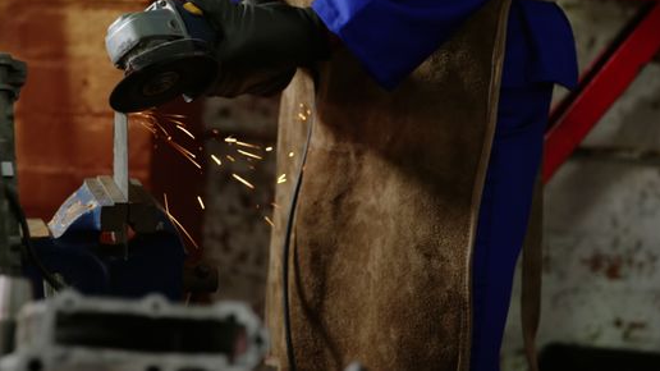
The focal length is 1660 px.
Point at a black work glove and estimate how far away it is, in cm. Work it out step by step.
Location: (260, 44)
Endpoints: (187, 0), (328, 51)
Size in pixels = sqrt((328 - 187)**2 + (51 - 0)**2) = 150 px
Physical size ~ 17.4 cm
Distance from the camera = focal length * physical size / size in pixels = 1660 * 17.4 / 150 = 192.6 cm
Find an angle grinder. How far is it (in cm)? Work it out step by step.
Location: (161, 55)
Endpoints: (110, 97), (205, 18)
Size in pixels = sqrt((205 - 110)**2 + (97 - 18)**2) = 124 px
Physical size ~ 13.4 cm
Distance from the camera = focal length * physical size / size in pixels = 1660 * 13.4 / 124 = 179.4 cm
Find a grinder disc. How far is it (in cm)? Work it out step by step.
Location: (164, 74)
Endpoints: (110, 99), (212, 54)
Size in pixels = sqrt((212 - 110)**2 + (99 - 54)**2) = 111 px
Physical size ~ 12.2 cm
Distance from the camera = focal length * physical size / size in pixels = 1660 * 12.2 / 111 = 182.5 cm
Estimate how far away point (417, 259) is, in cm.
207.8
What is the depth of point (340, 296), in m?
2.156
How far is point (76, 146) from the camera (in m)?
2.612
